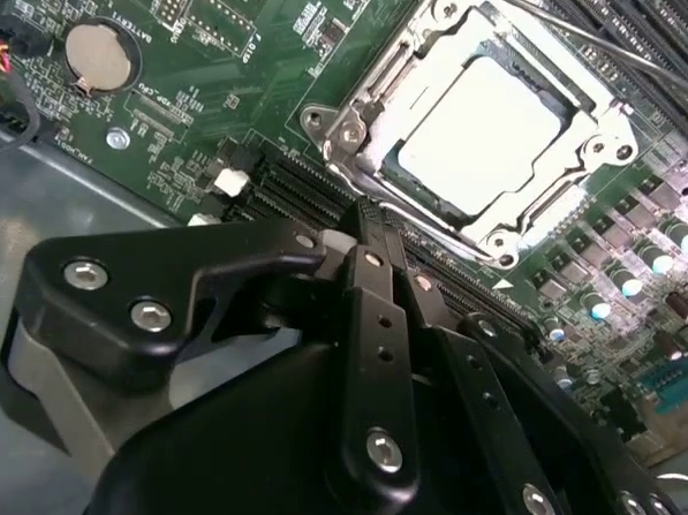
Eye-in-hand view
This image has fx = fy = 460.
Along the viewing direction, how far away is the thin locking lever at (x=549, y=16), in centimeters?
13.6 cm

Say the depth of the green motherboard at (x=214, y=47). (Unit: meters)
0.143 m

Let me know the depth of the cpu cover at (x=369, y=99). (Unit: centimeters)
14.6 cm

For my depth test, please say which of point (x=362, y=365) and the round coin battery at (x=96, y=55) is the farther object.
The round coin battery at (x=96, y=55)

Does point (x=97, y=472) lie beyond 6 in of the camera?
No

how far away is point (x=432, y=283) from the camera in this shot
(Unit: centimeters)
12.8 cm

